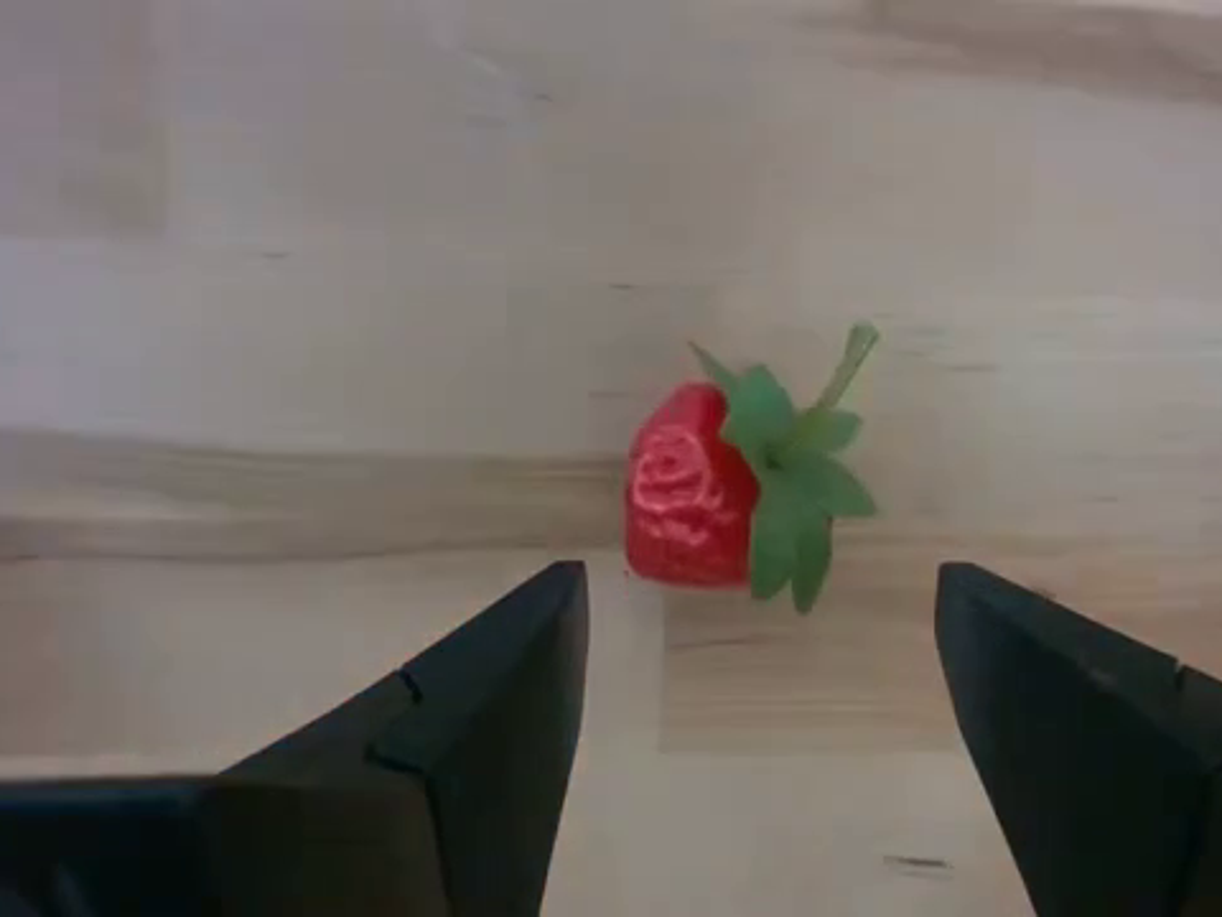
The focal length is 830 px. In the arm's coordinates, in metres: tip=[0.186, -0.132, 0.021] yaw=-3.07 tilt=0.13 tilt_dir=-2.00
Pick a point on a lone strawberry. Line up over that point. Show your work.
Lone strawberry: at (724, 490)
Where the gripper would land: (761, 534)
Offset right in the image ≈ -0.006 m
Offset up in the image ≈ 0.007 m
Image right, in the arm's axes = (cos(yaw), sin(yaw)) = (cos(-3.07), sin(-3.07)) = (-0.997, -0.072)
Image up, in the arm's axes = (-sin(yaw), cos(yaw)) = (0.072, -0.997)
Move = offset right × image right + offset up × image up = -0.006 × (-0.997, -0.072) + 0.007 × (0.072, -0.997) = (0.006, -0.007) m
New position = tip + move = (0.186, -0.132) + (0.006, -0.007) = (0.192, -0.139) m
Length of the move = √(0.006² + (-0.007)²) = 0.009 m
Lined up before the move (within 0.02 m)? 0.009 < 0.02, so yes
